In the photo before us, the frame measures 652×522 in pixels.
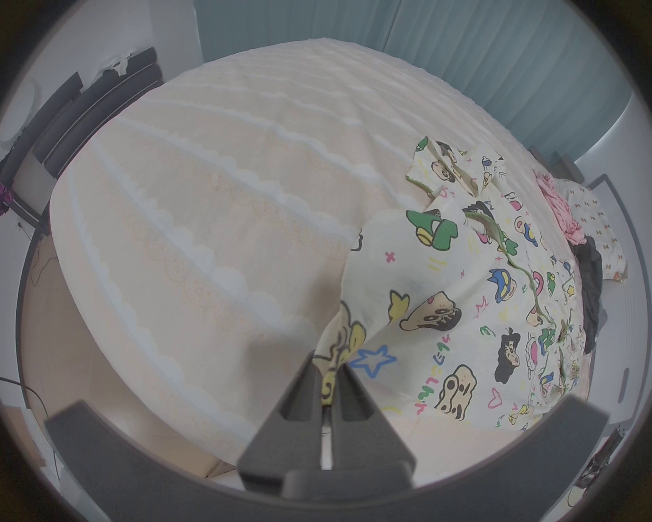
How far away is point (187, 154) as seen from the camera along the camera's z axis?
0.465 ft

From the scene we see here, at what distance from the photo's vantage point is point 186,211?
0.121 metres

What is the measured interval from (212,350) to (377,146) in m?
0.252

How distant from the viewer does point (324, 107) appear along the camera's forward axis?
0.199 meters

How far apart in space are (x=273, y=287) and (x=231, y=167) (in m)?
0.123

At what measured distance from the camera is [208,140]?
0.152 metres

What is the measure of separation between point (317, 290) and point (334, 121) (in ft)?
0.696

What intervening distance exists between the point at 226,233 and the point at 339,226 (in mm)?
87

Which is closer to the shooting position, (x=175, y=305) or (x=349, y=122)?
(x=175, y=305)

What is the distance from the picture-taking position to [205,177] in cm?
13.5

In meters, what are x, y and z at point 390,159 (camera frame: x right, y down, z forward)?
(0.074, -0.116, 0.177)

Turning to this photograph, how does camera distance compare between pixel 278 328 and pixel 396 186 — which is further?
pixel 396 186

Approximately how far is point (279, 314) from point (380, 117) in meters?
0.292

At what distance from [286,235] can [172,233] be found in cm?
9.5

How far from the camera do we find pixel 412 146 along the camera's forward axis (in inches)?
7.64

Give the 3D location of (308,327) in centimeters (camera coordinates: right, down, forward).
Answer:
(-1.0, 4.3, 10.8)

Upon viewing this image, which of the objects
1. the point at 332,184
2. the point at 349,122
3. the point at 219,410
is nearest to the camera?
the point at 219,410

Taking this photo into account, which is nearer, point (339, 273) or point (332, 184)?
point (339, 273)

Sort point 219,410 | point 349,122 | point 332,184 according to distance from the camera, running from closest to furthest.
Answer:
point 219,410, point 332,184, point 349,122

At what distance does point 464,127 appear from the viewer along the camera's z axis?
0.958ft

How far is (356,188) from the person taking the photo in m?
0.155

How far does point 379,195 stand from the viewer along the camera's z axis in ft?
0.513

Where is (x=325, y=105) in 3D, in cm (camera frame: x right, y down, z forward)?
(0.1, -22.6, 20.3)
